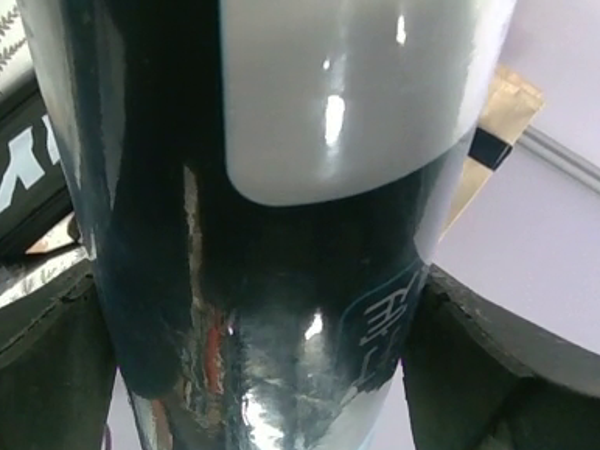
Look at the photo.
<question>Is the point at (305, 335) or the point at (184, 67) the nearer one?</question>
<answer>The point at (184, 67).</answer>
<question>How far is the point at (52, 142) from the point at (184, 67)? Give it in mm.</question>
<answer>Best guess: 346 millimetres.</answer>
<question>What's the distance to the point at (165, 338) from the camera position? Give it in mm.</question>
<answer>I'd estimate 98 millimetres.</answer>
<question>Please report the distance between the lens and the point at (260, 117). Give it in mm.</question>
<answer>Maybe 66 millimetres.</answer>
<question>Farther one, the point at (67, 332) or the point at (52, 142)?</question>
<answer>The point at (52, 142) is farther.</answer>
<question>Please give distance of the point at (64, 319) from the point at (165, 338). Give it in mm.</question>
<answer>It's about 17 millimetres.</answer>
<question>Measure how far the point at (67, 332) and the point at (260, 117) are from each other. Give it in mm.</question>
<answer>About 55 millimetres.</answer>
